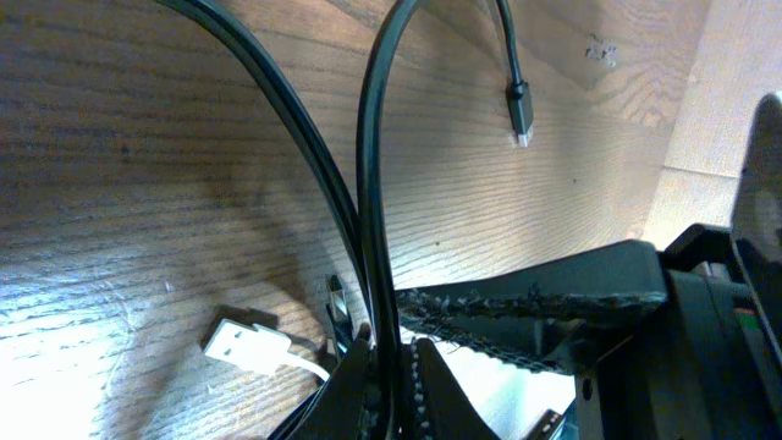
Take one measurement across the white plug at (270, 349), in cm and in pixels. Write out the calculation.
Actual size ≈ 1.6 cm
Endpoints: (262, 372), (278, 331)
Size in pixels = √((278 − 262)² + (372 − 331)²) = 44 px
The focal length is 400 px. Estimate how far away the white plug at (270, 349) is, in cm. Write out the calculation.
Depth = focal length × actual size / size in pixels = 400 × 1.6 / 44 = 14.5 cm
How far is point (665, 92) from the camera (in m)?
0.57
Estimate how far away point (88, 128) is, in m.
0.09
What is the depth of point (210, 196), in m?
0.11
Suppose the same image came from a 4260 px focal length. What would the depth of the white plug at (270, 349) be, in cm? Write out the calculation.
Depth = focal length × actual size / size in pixels = 4260 × 1.6 / 44 = 154.9 cm
